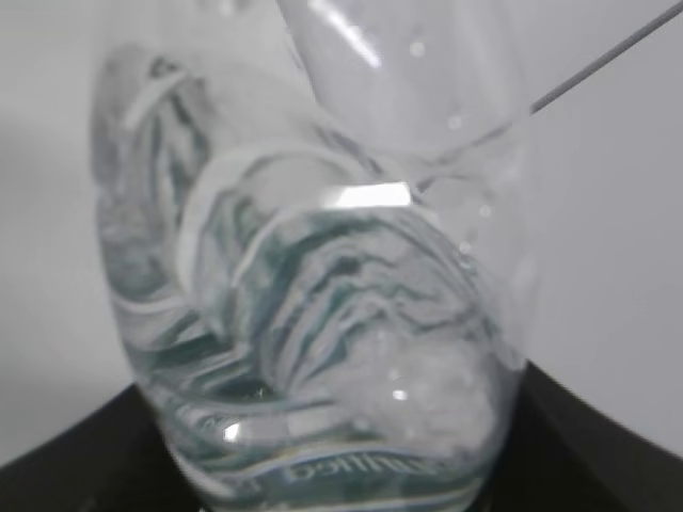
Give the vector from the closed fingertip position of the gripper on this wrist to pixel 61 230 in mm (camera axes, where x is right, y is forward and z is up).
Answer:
(-126, 117, 28)

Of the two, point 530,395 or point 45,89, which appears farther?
point 45,89

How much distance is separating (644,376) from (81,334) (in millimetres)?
288

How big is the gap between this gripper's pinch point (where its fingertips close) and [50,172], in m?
0.200

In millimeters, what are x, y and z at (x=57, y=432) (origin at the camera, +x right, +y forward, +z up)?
(-102, 187, -69)

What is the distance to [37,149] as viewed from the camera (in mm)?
255

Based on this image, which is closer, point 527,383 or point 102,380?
point 527,383

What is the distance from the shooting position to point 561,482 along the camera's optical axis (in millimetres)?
66

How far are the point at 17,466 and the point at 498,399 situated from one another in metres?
0.072

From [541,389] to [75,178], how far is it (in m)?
0.248

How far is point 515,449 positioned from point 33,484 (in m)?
0.066

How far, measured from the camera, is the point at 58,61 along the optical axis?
30.6 centimetres

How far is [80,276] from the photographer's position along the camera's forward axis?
0.762 ft

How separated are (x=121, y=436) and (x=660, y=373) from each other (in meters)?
0.304

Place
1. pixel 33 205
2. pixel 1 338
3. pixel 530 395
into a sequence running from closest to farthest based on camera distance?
pixel 530 395 → pixel 1 338 → pixel 33 205

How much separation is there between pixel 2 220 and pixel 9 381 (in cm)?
7.1

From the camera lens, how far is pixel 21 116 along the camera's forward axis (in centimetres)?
26.0

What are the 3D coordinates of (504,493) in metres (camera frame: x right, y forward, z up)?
(0.027, 0.088, -0.043)

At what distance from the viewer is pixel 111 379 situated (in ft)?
0.705

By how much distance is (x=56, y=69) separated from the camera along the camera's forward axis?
11.81 inches

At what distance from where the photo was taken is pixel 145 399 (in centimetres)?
8.4

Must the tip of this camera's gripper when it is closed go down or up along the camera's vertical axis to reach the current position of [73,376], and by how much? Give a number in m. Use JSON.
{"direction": "down", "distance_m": 0.028}

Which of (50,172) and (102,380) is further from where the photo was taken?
(50,172)

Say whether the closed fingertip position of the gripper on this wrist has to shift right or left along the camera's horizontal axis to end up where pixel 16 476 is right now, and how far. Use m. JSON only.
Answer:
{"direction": "left", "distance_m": 0.039}

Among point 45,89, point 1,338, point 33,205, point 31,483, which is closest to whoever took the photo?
point 31,483

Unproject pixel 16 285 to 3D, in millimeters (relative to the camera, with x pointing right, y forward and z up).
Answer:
(-128, 207, -19)

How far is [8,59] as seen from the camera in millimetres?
276
